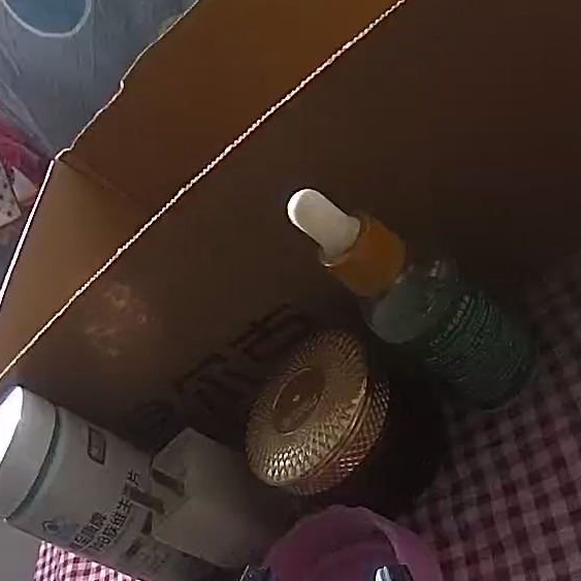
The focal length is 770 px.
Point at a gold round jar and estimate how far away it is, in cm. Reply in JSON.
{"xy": [318, 409], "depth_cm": 23.6}
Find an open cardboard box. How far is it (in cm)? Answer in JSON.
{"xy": [437, 109], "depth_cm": 20.1}
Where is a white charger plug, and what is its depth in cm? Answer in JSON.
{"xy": [199, 491], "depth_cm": 26.3}
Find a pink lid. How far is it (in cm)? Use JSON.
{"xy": [333, 553], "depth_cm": 25.0}
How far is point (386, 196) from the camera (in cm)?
22.4
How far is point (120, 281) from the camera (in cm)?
24.5
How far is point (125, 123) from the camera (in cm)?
41.7
